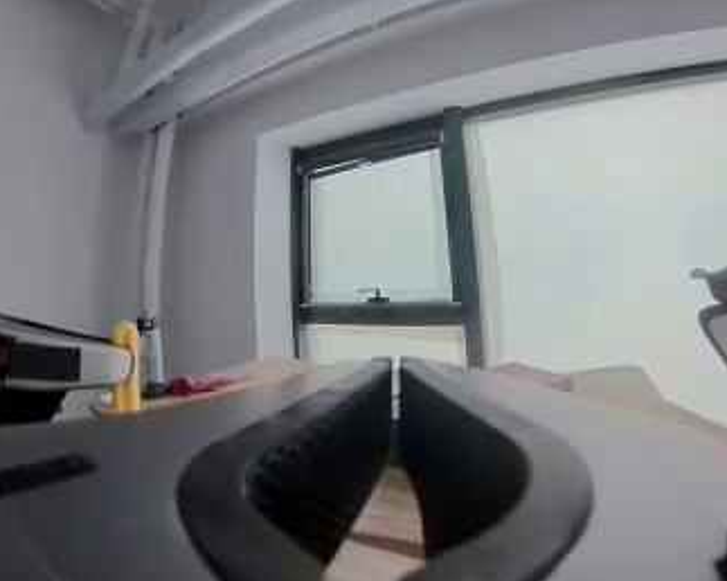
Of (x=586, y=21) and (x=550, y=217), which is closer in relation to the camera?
(x=586, y=21)

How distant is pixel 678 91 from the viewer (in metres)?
0.907

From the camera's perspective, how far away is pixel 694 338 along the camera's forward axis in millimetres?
1033

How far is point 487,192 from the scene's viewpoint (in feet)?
4.555

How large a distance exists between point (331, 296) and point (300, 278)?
0.194m

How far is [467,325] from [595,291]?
1.787 feet

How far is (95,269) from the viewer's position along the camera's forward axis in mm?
1888

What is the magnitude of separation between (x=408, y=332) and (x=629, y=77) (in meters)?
1.506

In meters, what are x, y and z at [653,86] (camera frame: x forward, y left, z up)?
(0.943, -1.224, 0.773)

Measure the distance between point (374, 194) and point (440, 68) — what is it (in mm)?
711

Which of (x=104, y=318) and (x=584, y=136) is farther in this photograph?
(x=104, y=318)

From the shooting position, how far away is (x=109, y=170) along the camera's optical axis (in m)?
1.882

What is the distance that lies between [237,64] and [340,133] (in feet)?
2.047

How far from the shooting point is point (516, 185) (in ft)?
4.344

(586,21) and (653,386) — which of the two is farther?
(586,21)

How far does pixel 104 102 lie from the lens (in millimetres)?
1481

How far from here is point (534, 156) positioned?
126.7 cm

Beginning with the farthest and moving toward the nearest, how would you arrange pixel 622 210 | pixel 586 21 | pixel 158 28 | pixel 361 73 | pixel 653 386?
pixel 158 28 → pixel 361 73 → pixel 622 210 → pixel 586 21 → pixel 653 386

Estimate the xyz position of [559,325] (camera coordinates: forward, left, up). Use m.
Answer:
(1.303, -0.796, -0.177)

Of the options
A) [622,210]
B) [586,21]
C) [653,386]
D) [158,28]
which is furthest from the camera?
[158,28]

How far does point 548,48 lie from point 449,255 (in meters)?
0.947

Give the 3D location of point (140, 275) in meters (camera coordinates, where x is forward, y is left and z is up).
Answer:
(1.809, 1.271, 0.026)

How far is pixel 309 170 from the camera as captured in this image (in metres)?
1.786
